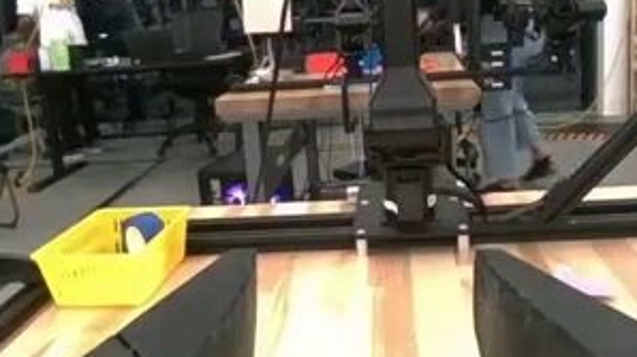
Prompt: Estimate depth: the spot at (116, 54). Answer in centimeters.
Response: Depth: 422.8 cm.

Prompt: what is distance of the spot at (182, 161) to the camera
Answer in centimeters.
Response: Looks like 445.5 cm.

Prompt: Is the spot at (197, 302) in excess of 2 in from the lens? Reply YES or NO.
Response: YES.

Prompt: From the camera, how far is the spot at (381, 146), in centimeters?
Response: Maybe 72.8 cm.

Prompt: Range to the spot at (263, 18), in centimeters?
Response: 226.5 cm.

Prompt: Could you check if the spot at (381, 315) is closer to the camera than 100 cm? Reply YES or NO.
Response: YES.

